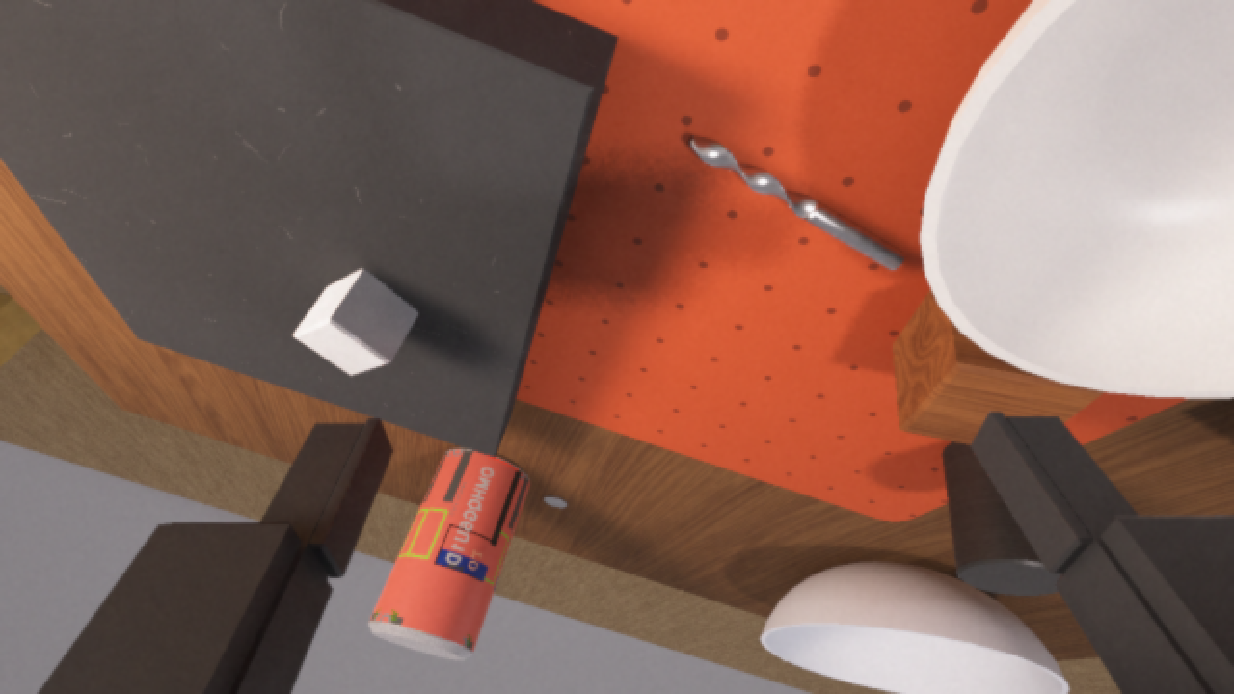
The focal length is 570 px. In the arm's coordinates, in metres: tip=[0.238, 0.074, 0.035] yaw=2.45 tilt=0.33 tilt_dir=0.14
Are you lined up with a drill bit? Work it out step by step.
Drill bit: at (801, 205)
Going straight down, the gripper lands at: (736, 122)
Offset right in the picture ≈ 0.023 m
Offset up in the picture ≈ -0.022 m
Picture right, in the arm's axes = (cos(yaw), sin(yaw)) = (cos(2.45), sin(2.45)) = (-0.770, 0.638)
Picture up, in the arm's axes = (-sin(yaw), cos(yaw)) = (-0.638, -0.770)
Move = offset right × picture right + offset up × picture up = 0.023 × (-0.770, 0.638) + (-0.022) × (-0.638, -0.770) = (-0.004, 0.032) m
Target = tip + move = (0.238, 0.074) + (-0.004, 0.032) = (0.234, 0.106) m
Distance to move = √((-0.004)² + 0.032²) = 0.032 m
Lined up (within 0.02 m)? 0.032 ≥ 0.02, so no
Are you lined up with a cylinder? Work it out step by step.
Cylinder: at (988, 533)
Going straight down, the gripper lands at: (736, 122)
Offset right in the picture ≈ 0.126 m
Offset up in the picture ≈ -0.138 m
Picture right, in the arm's axes = (cos(yaw), sin(yaw)) = (cos(2.45), sin(2.45)) = (-0.770, 0.638)
Picture up, in the arm's axes = (-sin(yaw), cos(yaw)) = (-0.638, -0.770)
Move = offset right × picture right + offset up × picture up = 0.126 × (-0.770, 0.638) + (-0.138) × (-0.638, -0.770) = (-0.009, 0.187) m
Target = tip + move = (0.238, 0.074) + (-0.009, 0.187) = (0.229, 0.261) m
Distance to move = √((-0.009)² + 0.187²) = 0.187 m
Lined up (within 0.02 m)? 0.187 ≥ 0.02, so no
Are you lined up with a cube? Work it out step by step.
Cube: at (966, 382)
Going straight down, the gripper lands at: (736, 122)
Offset right in the picture ≈ 0.080 m
Offset up in the picture ≈ -0.051 m
Picture right, in the arm's axes = (cos(yaw), sin(yaw)) = (cos(2.45), sin(2.45)) = (-0.770, 0.638)
Picture up, in the arm's axes = (-sin(yaw), cos(yaw)) = (-0.638, -0.770)
Move = offset right × picture right + offset up × picture up = 0.080 × (-0.770, 0.638) + (-0.051) × (-0.638, -0.770) = (-0.029, 0.090) m
Target = tip + move = (0.238, 0.074) + (-0.029, 0.090) = (0.209, 0.164) m
Distance to move = √((-0.029)² + 0.090²) = 0.095 m
Lined up (within 0.02 m)? 0.095 ≥ 0.02, so no
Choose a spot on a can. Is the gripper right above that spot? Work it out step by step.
Can: at (452, 556)
Going straight down, the gripper lands at: (736, 122)
Offset right in the picture ≈ -0.128 m
Offset up in the picture ≈ -0.261 m
Picture right, in the arm's axes = (cos(yaw), sin(yaw)) = (cos(2.45), sin(2.45)) = (-0.770, 0.638)
Picture up, in the arm's axes = (-sin(yaw), cos(yaw)) = (-0.638, -0.770)
Move = offset right × picture right + offset up × picture up = -0.128 × (-0.770, 0.638) + (-0.261) × (-0.638, -0.770) = (0.265, 0.119) m
Target = tip + move = (0.238, 0.074) + (0.265, 0.119) = (0.503, 0.193) m
Distance to move = √(0.265² + 0.119²) = 0.290 m
Lined up (within 0.02 m)? 0.290 ≥ 0.02, so no
